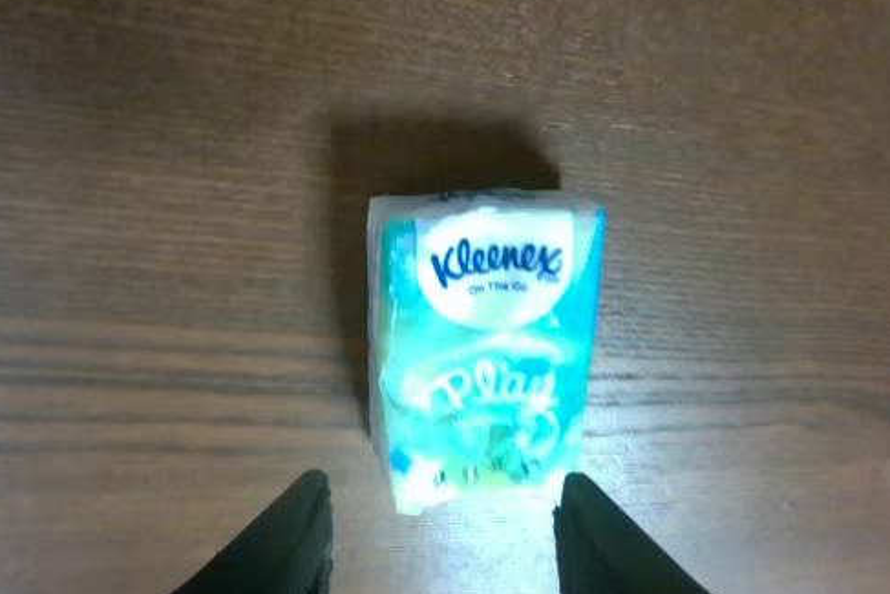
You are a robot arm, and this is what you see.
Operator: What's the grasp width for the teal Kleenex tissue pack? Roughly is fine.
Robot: 5 cm
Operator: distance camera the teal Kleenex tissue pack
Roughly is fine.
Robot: 13 cm.
